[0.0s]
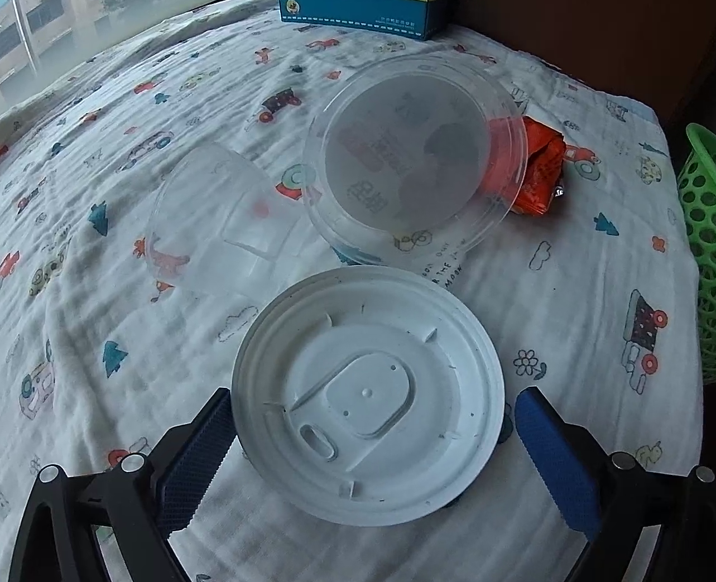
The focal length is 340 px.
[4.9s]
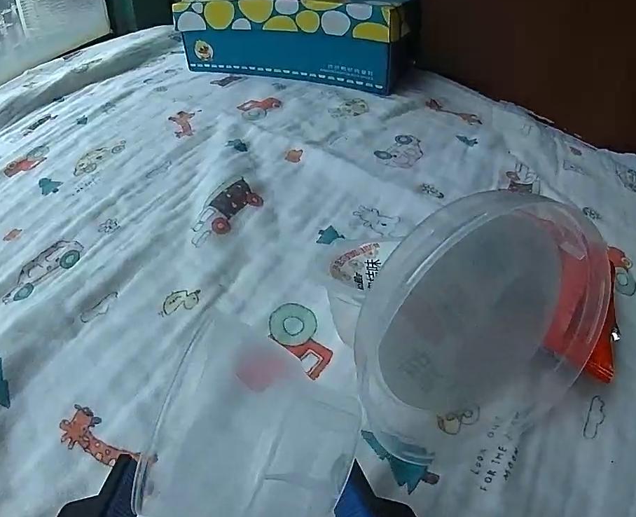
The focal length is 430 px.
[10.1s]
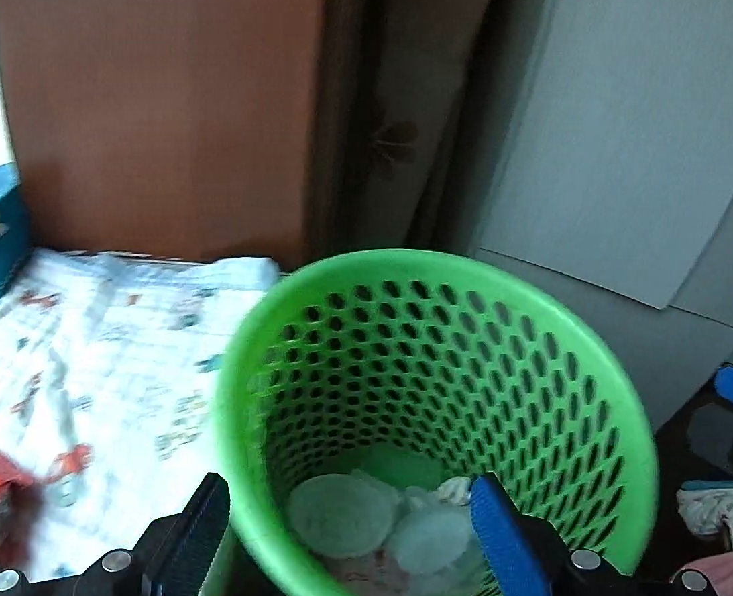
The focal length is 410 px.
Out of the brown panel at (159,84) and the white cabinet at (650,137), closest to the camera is the brown panel.
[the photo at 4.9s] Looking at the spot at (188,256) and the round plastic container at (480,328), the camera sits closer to the round plastic container at (480,328).
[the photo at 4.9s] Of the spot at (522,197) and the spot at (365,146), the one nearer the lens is the spot at (522,197).
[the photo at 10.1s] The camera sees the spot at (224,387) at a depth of 19.0 cm.
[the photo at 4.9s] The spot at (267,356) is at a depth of 11.9 cm.
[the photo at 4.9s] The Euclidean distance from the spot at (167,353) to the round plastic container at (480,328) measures 12.0 cm.
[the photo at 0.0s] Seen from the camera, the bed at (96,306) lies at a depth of 14.4 cm.
